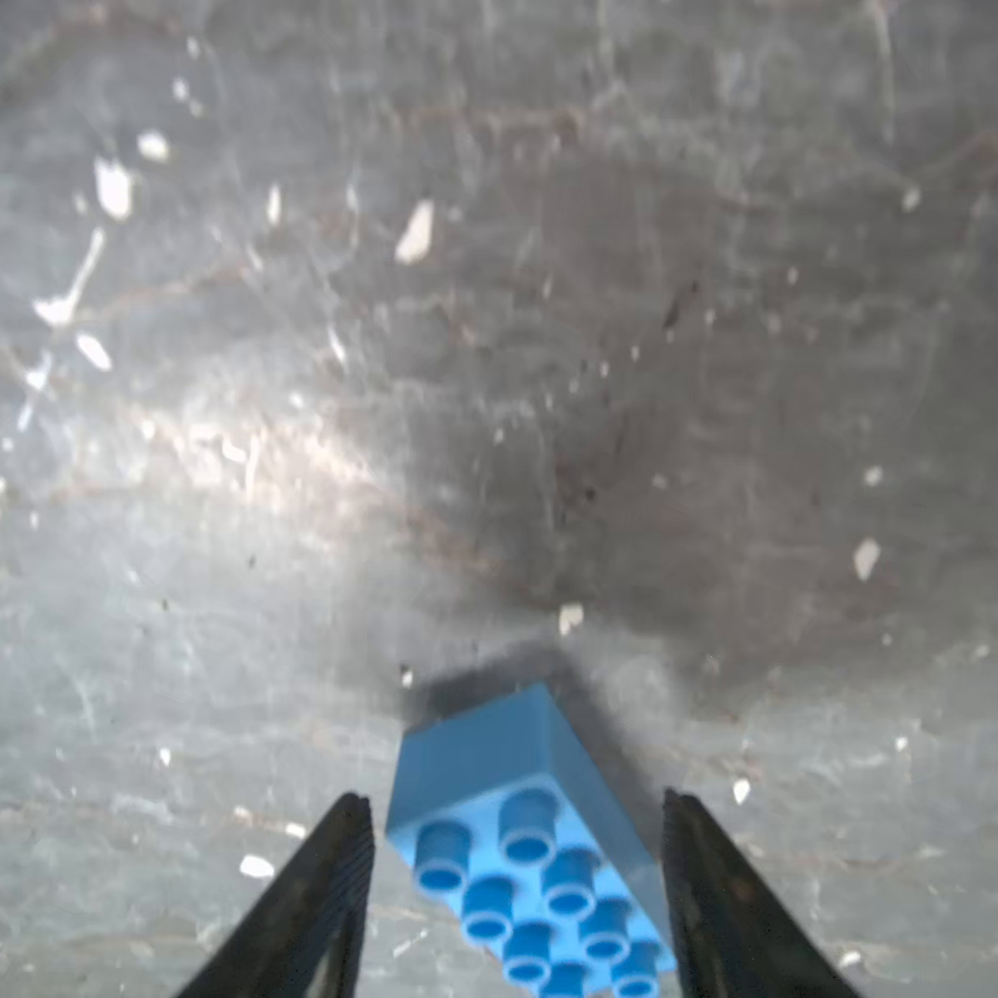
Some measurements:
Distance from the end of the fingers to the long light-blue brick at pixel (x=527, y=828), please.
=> 0.6 centimetres
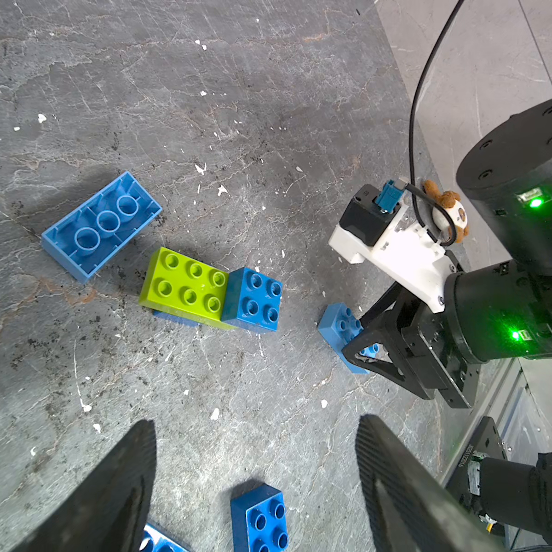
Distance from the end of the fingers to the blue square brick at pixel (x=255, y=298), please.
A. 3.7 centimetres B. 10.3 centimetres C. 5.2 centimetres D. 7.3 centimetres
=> B
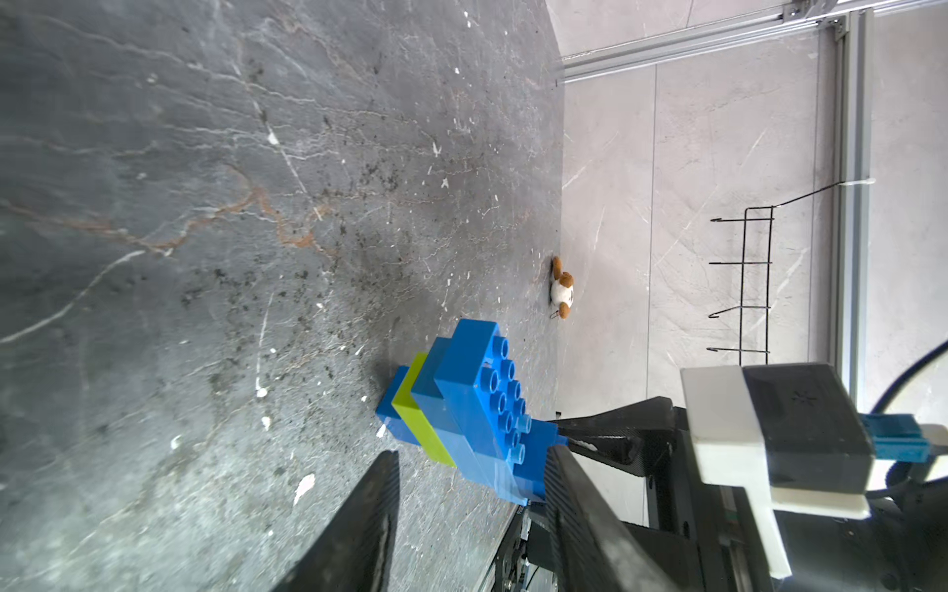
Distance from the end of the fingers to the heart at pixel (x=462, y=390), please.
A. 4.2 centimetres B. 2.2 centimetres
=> A
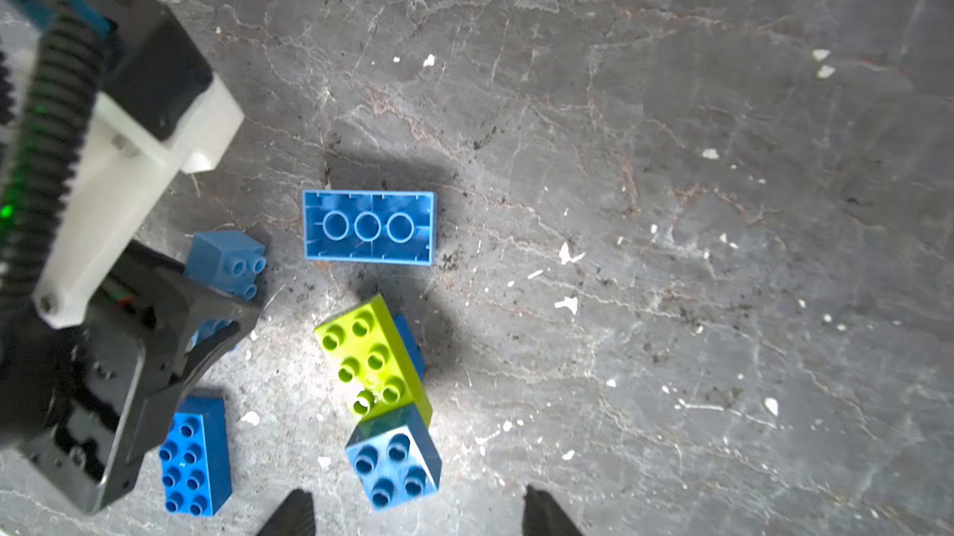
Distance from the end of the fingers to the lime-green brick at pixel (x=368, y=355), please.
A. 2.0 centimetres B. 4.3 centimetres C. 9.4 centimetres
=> C
